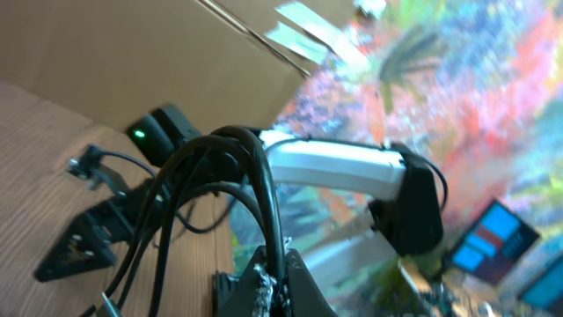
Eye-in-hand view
How far off is the surface at 496,219 from whoever took this picture (cm)? A rough figure will do. Say it as you would aloud.
One hundred nineteen centimetres

How far off is the surface at 427,114 from whoever took this picture (cm)? A rough figure will do. Say it as you would aloud.
One hundred one centimetres

Please report the distance between the lens and the surface at 402,302. Report lengths in cm. A rough figure will do. Say it as you would aloud.
One hundred twenty-six centimetres

The surface at 308,125 — depth (cm)? A rough figure will do. Say it as you would aloud.
Ninety-four centimetres

Please tell me the depth of the surface at 318,65 as seen from the camera. Report lengths in cm. A rough figure will do. Say it as you would aloud.
Eighty-three centimetres

From the camera's viewpoint, is the surface at 98,241 closer in than the surface at 253,121?
Yes

Estimate the real-world distance between the surface at 98,241 and the surface at 253,121. Report lengths in cm. A rough figure will do. Say it as you would aloud.
Sixty-three centimetres

Please give distance of the surface at 308,125 from the surface at 427,114. Report lengths in cm. A rough figure will do. Say it as you would aloud.
Forty-four centimetres

